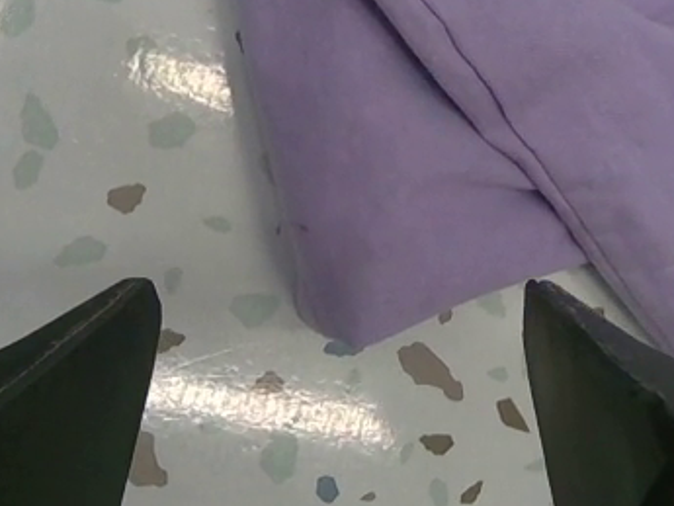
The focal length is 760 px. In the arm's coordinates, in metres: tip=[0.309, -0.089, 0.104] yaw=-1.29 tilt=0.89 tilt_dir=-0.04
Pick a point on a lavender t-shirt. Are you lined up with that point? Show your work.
Lavender t-shirt: pixel (526, 147)
Where the gripper would land if lowered vertically: (237, 246)
Gap right in the picture: about 0.085 m
Gap up in the picture: about 0.031 m
Picture right, in the arm's axes = (cos(yaw), sin(yaw)) = (cos(-1.29), sin(-1.29)) = (0.277, -0.961)
Picture up, in the arm's axes = (-sin(yaw), cos(yaw)) = (0.961, 0.277)
Move = gap right * picture right + gap up * picture up = 0.085 * (0.277, -0.961) + 0.031 * (0.961, 0.277) = (0.053, -0.073) m
New position = tip + move = (0.309, -0.089) + (0.053, -0.073) = (0.362, -0.162) m
Distance to move = sqrt(0.053^2 + (-0.073)^2) = 0.090 m
Lined up (within 0.02 m)? 0.090 >= 0.02, so no
